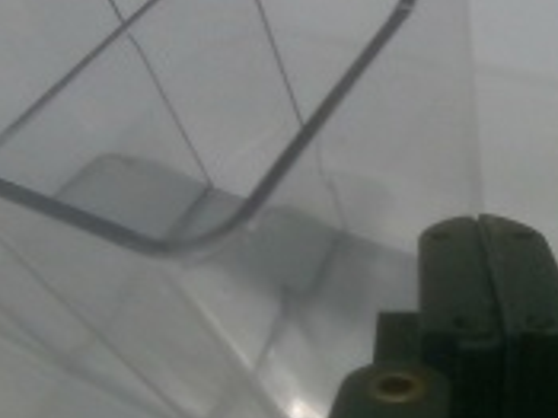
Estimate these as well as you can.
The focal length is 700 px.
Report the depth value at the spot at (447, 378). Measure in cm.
7.5 cm
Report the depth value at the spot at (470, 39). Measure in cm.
20.6 cm
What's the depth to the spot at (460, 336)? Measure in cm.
7.5 cm
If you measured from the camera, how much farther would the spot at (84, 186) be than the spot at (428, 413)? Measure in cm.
15.3 cm
